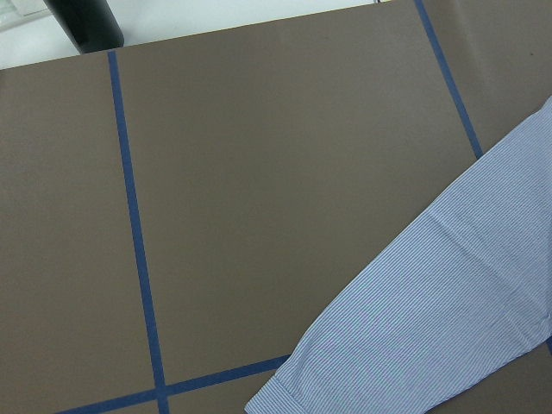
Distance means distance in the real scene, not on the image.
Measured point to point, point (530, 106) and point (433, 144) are 137 mm apart.
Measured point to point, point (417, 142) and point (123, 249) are 352 mm apart.
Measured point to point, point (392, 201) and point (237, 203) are 173 mm apart.
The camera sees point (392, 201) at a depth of 452 mm.
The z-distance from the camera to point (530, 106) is 491 mm.
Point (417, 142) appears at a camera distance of 472 mm.
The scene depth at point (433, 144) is 472 mm.
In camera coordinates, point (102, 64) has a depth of 486 mm.
